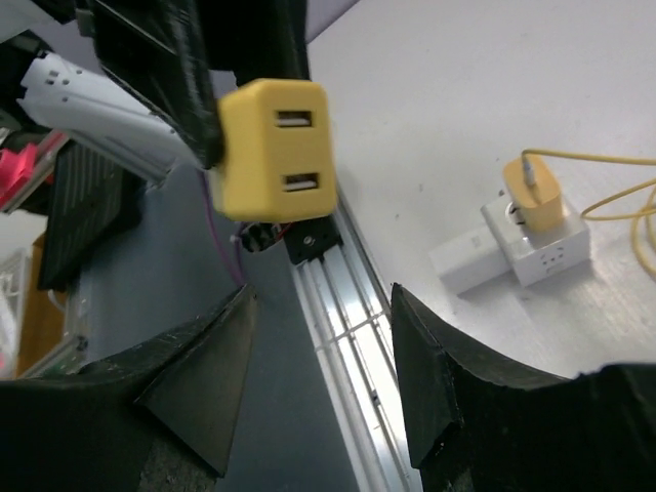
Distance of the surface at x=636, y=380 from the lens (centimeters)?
Maybe 3.3 cm.

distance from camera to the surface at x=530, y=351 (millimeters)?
The surface at x=530, y=351 sits about 330 mm away.

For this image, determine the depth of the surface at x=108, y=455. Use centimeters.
Its depth is about 5.9 cm.

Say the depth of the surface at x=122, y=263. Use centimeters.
About 73.6 cm from the camera.

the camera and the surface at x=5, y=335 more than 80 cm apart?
Yep.

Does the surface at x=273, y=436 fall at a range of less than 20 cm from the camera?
Nope.

